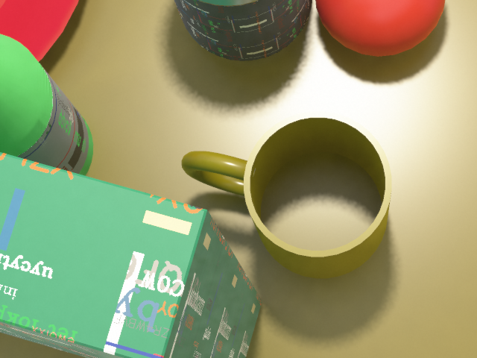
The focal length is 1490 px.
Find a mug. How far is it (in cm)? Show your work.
Location: (309, 191)
Edge pixels: (256, 227), (358, 123)
Size in pixels = √((358 - 256)² + (227 - 123)²) = 146 px
Physical size ≈ 7.0 cm
Depth = focal length · physical size / size in pixels = 1490 · 7.0 / 146 = 71.4 cm
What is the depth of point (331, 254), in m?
0.70
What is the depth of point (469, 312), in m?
0.78
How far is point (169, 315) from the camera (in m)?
0.49
